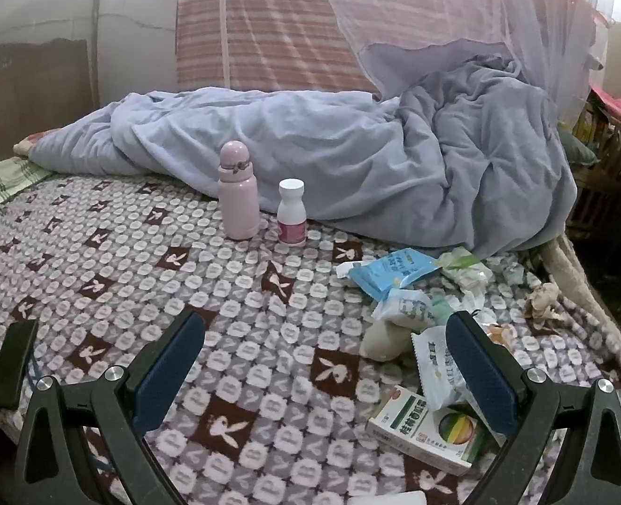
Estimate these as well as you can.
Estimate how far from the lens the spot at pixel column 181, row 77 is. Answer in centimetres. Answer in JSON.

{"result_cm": 132.3}

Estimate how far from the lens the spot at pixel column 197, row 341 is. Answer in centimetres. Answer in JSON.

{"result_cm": 10.4}

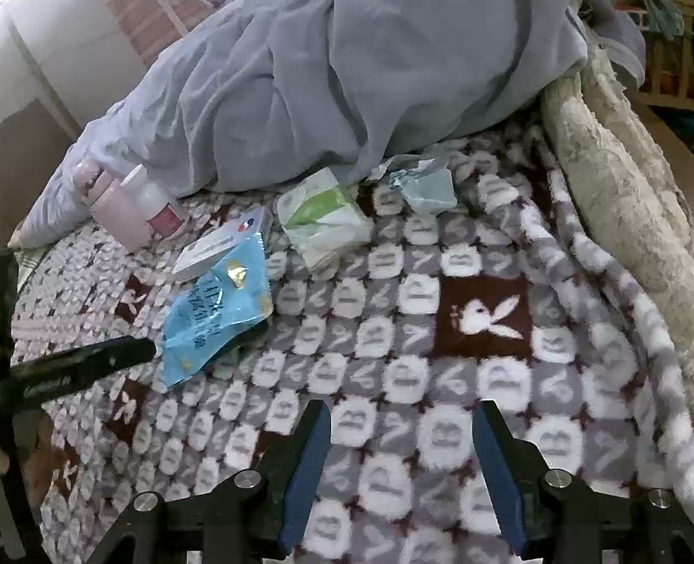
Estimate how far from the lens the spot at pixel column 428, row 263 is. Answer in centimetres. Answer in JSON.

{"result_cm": 21.6}

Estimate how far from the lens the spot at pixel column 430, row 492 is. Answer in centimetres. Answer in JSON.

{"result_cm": 13.0}

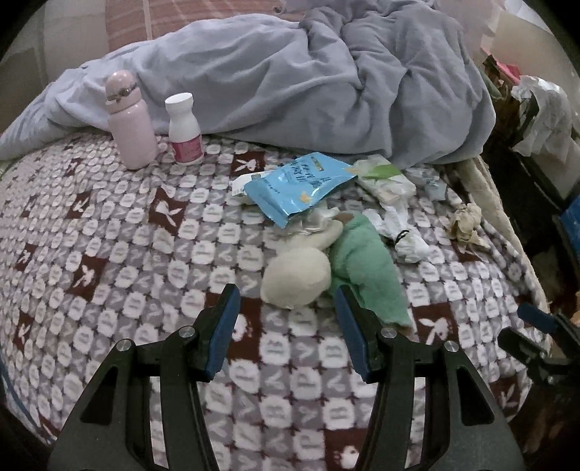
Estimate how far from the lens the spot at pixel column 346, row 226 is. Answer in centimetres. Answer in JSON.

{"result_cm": 19.4}

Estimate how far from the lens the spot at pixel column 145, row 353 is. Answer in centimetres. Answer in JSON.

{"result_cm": 6.5}

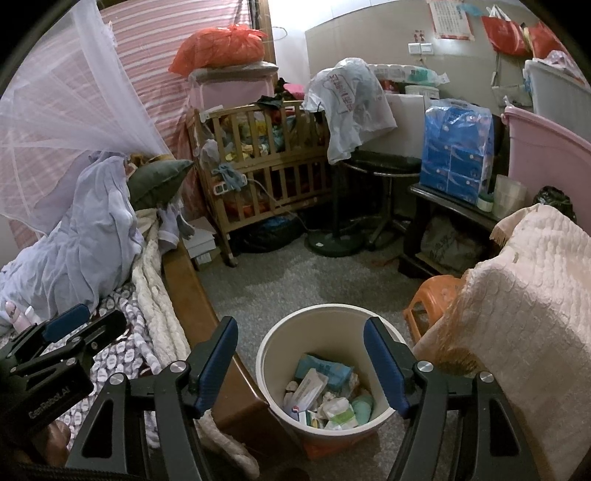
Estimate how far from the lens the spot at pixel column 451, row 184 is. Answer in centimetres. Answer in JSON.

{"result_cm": 67.2}

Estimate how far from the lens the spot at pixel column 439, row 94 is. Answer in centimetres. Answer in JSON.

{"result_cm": 77.1}

